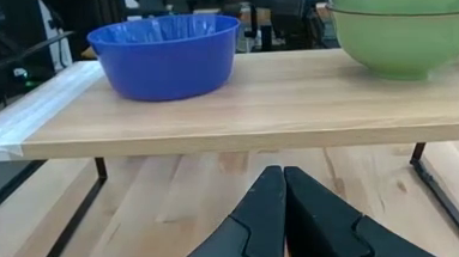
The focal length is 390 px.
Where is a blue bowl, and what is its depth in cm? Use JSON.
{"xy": [165, 55], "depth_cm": 26.7}
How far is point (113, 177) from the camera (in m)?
0.46
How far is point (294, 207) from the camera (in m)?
0.09
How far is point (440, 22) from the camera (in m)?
0.24
